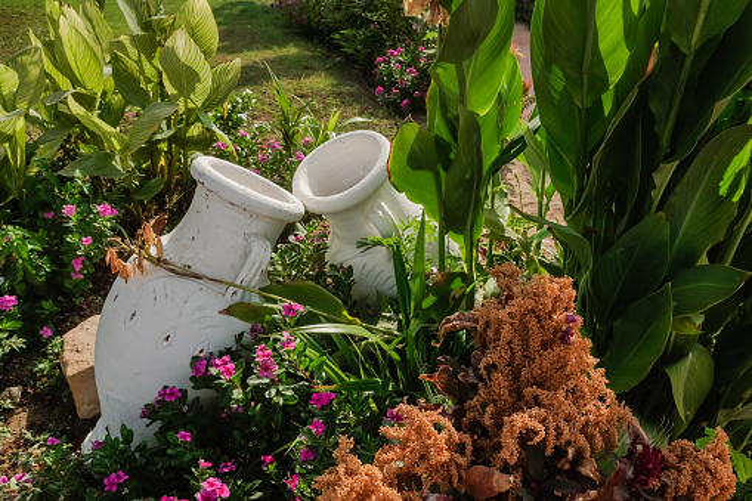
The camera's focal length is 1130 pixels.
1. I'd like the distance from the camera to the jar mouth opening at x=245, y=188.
224 centimetres.
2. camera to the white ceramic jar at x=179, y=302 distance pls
226 centimetres.
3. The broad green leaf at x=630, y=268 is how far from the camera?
200 centimetres.
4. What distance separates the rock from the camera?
248 centimetres.
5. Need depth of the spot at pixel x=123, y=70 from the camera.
285 centimetres.
